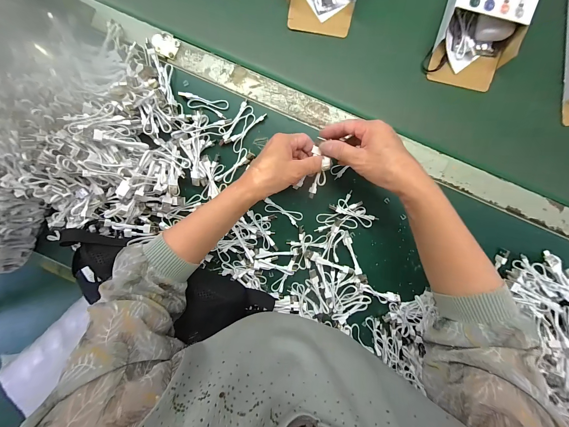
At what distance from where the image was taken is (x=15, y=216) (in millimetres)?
386

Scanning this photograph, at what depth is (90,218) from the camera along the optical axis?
38.5cm

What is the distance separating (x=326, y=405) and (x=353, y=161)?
0.26 meters

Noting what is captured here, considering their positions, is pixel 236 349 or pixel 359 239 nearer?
pixel 236 349

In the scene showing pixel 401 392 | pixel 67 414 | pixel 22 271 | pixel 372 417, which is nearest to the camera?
pixel 67 414

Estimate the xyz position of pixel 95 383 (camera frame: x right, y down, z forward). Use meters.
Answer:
(-0.148, 0.133, 0.194)

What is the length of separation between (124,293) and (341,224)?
0.31 meters

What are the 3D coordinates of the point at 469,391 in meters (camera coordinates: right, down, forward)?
(0.175, 0.168, 0.234)

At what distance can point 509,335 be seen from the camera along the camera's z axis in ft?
0.82

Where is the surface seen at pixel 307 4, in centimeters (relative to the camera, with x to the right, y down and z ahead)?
(3.5, -31.4, 37.2)

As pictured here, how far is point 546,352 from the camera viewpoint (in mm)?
349

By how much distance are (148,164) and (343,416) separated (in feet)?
1.32

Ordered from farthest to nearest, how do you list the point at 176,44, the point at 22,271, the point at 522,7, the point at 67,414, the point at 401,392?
1. the point at 22,271
2. the point at 176,44
3. the point at 522,7
4. the point at 401,392
5. the point at 67,414

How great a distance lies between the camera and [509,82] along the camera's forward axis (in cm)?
43.0

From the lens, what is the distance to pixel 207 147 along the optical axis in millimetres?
403

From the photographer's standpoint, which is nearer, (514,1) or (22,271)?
(514,1)

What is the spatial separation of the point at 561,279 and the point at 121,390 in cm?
56.8

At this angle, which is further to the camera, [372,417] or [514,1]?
[514,1]

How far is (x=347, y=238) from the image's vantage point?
397mm

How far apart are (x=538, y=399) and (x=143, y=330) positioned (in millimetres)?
361

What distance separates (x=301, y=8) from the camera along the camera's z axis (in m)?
0.37

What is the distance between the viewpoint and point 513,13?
316 millimetres

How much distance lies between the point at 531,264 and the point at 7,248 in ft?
2.67
